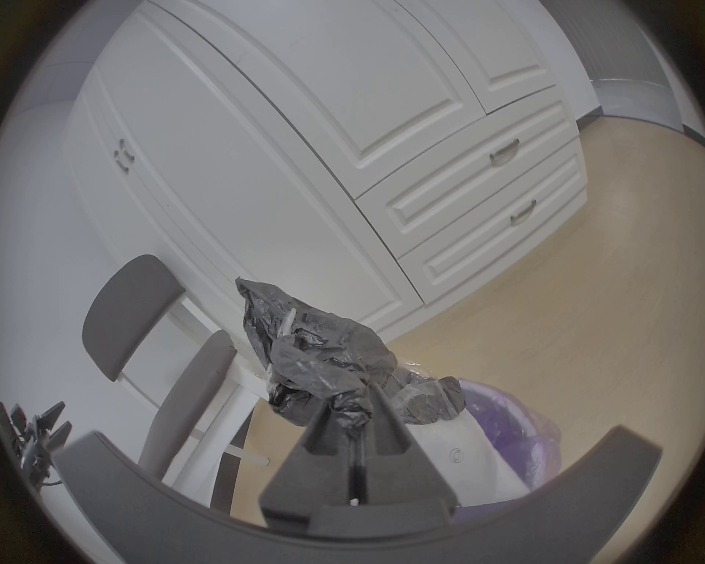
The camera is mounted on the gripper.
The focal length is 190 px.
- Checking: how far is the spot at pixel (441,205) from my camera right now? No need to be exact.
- Around 16in
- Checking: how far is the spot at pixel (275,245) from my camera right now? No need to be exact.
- Around 18in
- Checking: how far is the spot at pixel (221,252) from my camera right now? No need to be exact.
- Around 18in
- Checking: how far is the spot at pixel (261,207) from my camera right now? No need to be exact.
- Around 16in
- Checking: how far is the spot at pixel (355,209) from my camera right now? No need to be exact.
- Around 16in
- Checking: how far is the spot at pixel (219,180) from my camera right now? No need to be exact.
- Around 14in
